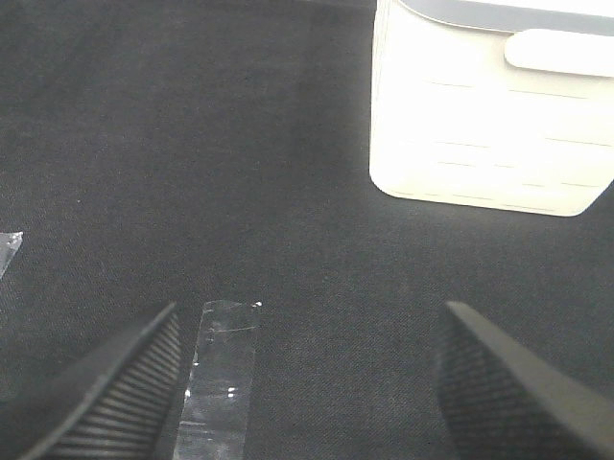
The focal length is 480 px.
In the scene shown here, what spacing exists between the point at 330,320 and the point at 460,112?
0.19m

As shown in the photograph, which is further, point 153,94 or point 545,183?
point 153,94

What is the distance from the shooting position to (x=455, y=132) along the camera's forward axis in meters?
0.38

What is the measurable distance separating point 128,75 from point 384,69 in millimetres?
321

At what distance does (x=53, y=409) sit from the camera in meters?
0.08

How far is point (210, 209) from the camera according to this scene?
0.44 meters

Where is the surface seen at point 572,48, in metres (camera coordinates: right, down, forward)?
(0.165, -0.103, 0.302)

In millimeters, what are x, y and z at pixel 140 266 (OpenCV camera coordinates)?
(-137, 44, 396)

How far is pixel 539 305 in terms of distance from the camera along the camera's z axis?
1.289 ft

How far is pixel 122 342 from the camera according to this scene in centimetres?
9.8

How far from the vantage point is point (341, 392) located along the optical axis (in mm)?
341

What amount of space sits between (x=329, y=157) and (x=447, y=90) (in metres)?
0.16

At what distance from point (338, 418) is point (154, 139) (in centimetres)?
32.1

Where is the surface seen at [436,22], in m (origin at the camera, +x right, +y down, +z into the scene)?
(0.083, -0.123, 0.311)

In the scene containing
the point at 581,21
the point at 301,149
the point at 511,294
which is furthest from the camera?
the point at 301,149

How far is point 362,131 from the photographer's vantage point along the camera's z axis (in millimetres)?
516

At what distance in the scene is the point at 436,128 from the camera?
0.38 meters

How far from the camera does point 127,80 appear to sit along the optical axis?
54.9 centimetres

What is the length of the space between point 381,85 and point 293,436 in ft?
0.89

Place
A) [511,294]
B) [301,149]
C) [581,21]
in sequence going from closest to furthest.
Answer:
1. [581,21]
2. [511,294]
3. [301,149]

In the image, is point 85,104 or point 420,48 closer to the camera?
point 420,48

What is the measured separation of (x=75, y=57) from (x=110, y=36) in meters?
0.06

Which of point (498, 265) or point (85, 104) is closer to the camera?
point (498, 265)
